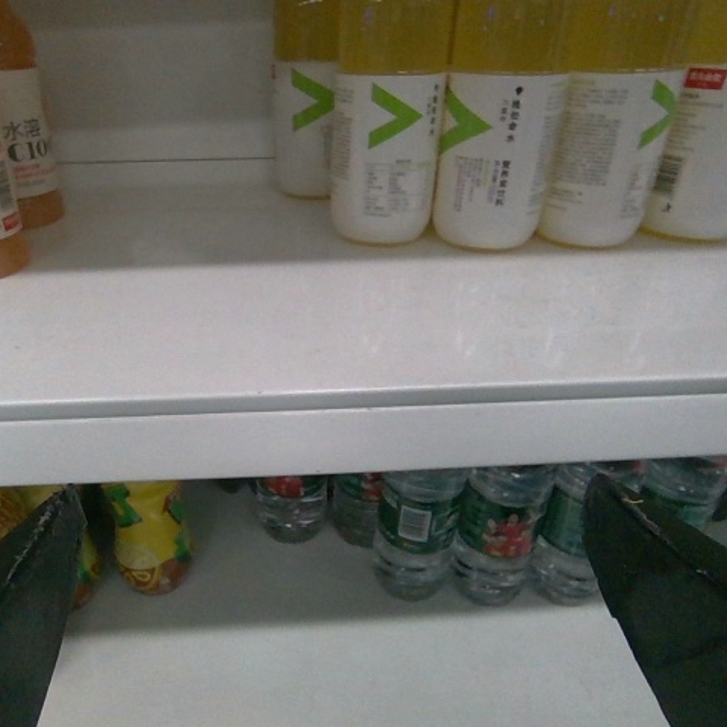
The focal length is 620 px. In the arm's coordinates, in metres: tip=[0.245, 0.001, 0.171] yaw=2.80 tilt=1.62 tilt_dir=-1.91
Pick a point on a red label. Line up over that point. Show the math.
Red label: at (708, 79)
Spot straight below the gripper: below the image
Error right in the image ≈ 0.240 m
Error up in the image ≈ 0.308 m
Image right, in the arm's axes = (cos(yaw), sin(yaw)) = (cos(2.80), sin(2.80)) = (-0.942, 0.335)
Image up, in the arm's axes = (-sin(yaw), cos(yaw)) = (-0.335, -0.942)
Move = error right × image right + error up × image up = 0.240 × (-0.942, 0.335) + 0.308 × (-0.335, -0.942) = (-0.329, -0.210) m
Target = tip + move = (0.245, 0.001) + (-0.329, -0.210) = (-0.084, -0.209) m
Distance to move = √((-0.329)² + (-0.210)²) = 0.390 m
Lined up to begin with (within 0.02 m)? 0.390 ≥ 0.02, so no
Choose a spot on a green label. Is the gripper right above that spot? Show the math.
Green label: at (499, 530)
Spot straight below the gripper: below the image
Error right in the image ≈ 0.160 m
Error up in the image ≈ 0.275 m
Image right, in the arm's axes = (cos(yaw), sin(yaw)) = (cos(2.80), sin(2.80)) = (-0.942, 0.335)
Image up, in the arm's axes = (-sin(yaw), cos(yaw)) = (-0.335, -0.942)
Move = error right × image right + error up × image up = 0.160 × (-0.942, 0.335) + 0.275 × (-0.335, -0.942) = (-0.243, -0.205) m
Target = tip + move = (0.245, 0.001) + (-0.243, -0.205) = (0.002, -0.204) m
Distance to move = √((-0.243)² + (-0.205)²) = 0.318 m
Lined up (within 0.02 m)? 0.318 ≥ 0.02, so no
